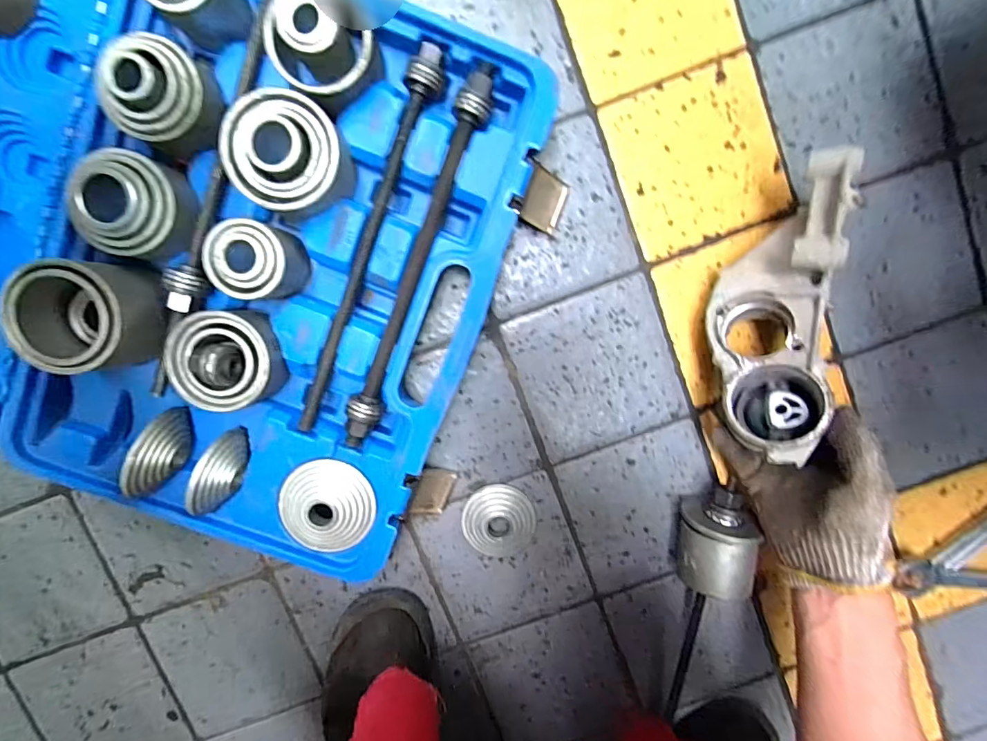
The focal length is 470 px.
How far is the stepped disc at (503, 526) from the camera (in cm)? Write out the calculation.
Edges: (460, 521), (536, 521)
Physical span: about 7.8 cm
Span in pixels = 536 - 460 = 76 px
Depth = focal length * physical span / span in pixels = 470 * 7.8 / 76 = 48.2 cm
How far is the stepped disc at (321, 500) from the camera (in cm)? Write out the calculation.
Edges: (277, 506), (377, 506)
Physical span: about 9.0 cm
Span in pixels = 377 - 277 = 100 px
Depth = focal length * physical span / span in pixels = 470 * 9.0 / 100 = 42.3 cm
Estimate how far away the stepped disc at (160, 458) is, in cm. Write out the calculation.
Edges: (191, 421), (120, 491)
Physical span: about 8.6 cm
Span in pixels = sqrt((191 - 120)^2 + (491 - 421)^2) = 100 px
Depth = focal length * physical span / span in pixels = 470 * 8.6 / 100 = 40.4 cm
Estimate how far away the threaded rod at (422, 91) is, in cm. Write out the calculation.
Edges: (430, 42), (309, 432)
Physical span: about 35.0 cm
Span in pixels = sqrt((430 - 309)^2 + (432 - 42)^2) = 408 px
Depth = focal length * physical span / span in pixels = 470 * 35.0 / 408 = 40.3 cm
